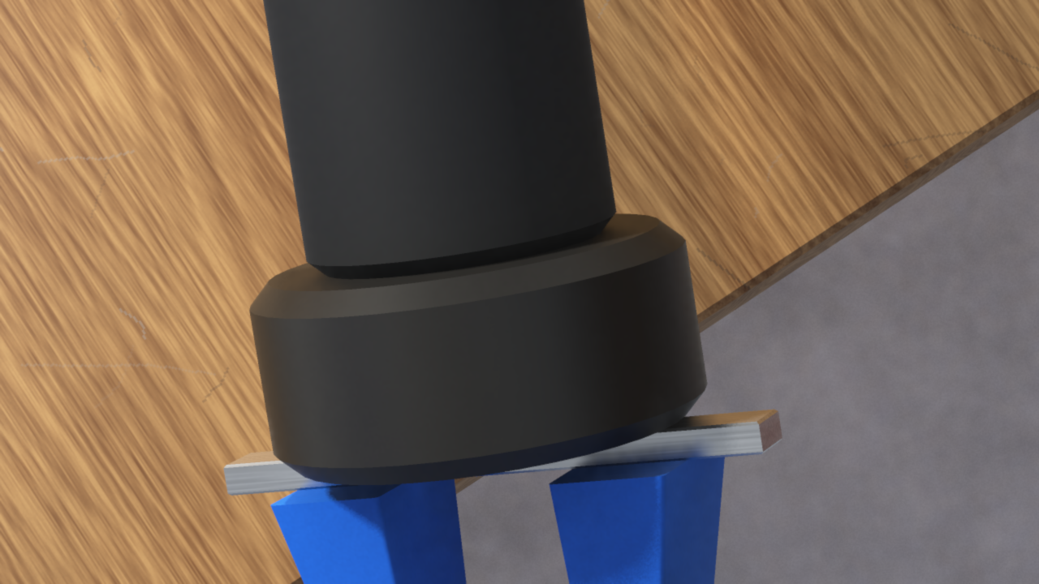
sensor-to-surface at column 269, row 298 distance: 24.8 inches.
depth at the surface at column 417, row 156: 24.1 inches.
estimated depth of the surface at column 735, row 543: 65.4 inches.
depth at the surface at column 207, row 203: 37.3 inches.
the surface at column 207, row 203 to the surface at column 498, row 562 dist: 28.8 inches.
the surface at column 724, row 530 depth (from camera): 65.4 inches.
